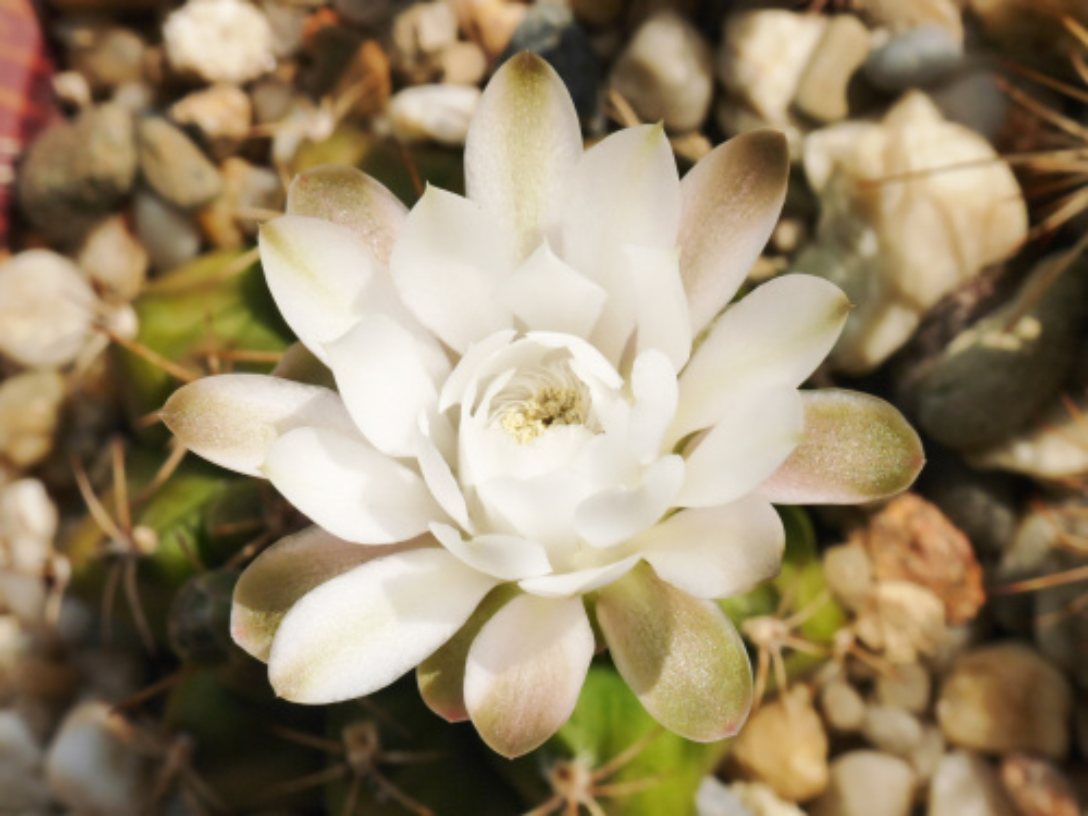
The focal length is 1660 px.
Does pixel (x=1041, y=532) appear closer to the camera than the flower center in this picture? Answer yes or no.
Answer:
no
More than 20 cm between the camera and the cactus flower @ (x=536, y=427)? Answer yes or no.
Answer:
no
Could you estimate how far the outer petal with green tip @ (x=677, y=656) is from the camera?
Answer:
approx. 11.7 cm
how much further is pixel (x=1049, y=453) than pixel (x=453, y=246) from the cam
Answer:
approx. 5.1 cm
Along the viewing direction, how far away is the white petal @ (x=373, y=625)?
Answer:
approx. 11.5 cm
